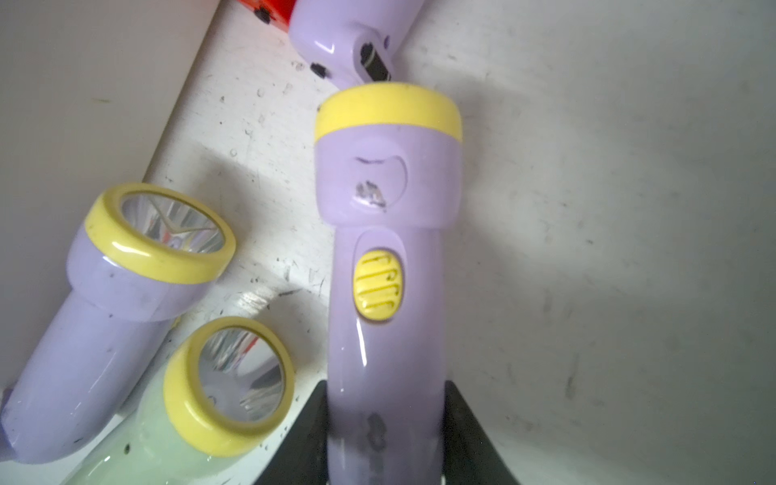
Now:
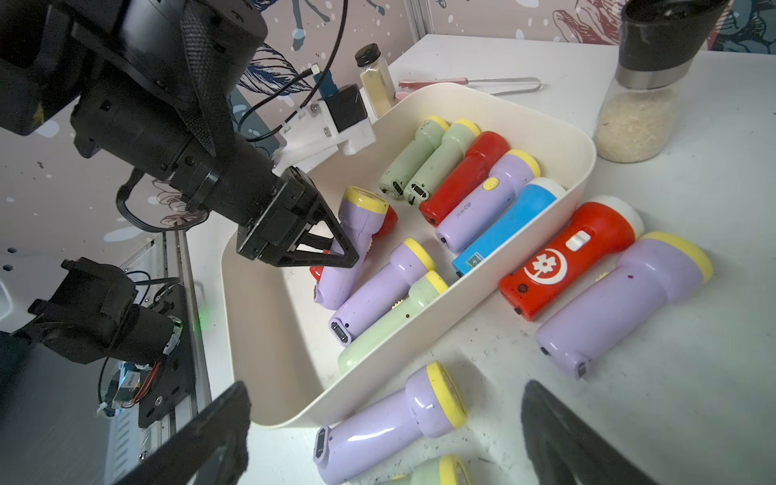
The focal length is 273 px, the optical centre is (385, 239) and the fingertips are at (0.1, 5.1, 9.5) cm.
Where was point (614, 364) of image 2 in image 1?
[437, 47]
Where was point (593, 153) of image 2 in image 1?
out of view
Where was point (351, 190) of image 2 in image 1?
out of view
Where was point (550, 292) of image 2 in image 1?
out of view
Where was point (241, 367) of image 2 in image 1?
out of view
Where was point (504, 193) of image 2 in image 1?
out of view
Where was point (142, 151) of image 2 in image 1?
out of view
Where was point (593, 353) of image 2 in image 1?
[387, 22]
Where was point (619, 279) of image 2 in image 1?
out of view
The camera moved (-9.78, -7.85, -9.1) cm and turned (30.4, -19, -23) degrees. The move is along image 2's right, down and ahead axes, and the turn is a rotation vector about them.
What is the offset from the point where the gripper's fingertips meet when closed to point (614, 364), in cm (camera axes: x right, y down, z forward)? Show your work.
Same point in image 1: (437, 47)
Lens distortion: small, but non-square pixels can throw off triangulation
Depth by eye ≈ 20.4 cm
Right of the camera ≈ 17.2 cm
Down from the camera ≈ 8.7 cm
From the fingertips = (right, down, depth) − fingertips = (17.2, 8.7, 20.4) − (0.1, 5.1, 9.5) = (17.1, 3.6, 10.9) cm
Between the fingers? no
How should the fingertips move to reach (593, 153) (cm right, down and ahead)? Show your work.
Same point in image 1: out of view, so can't triangulate
Depth by eye ≈ 21.8 cm
Right of the camera ≈ 16.7 cm
Down from the camera ≈ -6.4 cm
From the fingertips = (right, down, depth) − fingertips = (16.7, -6.4, 21.8) − (0.1, 5.1, 9.5) = (16.6, -11.5, 12.3) cm
Between the fingers? no
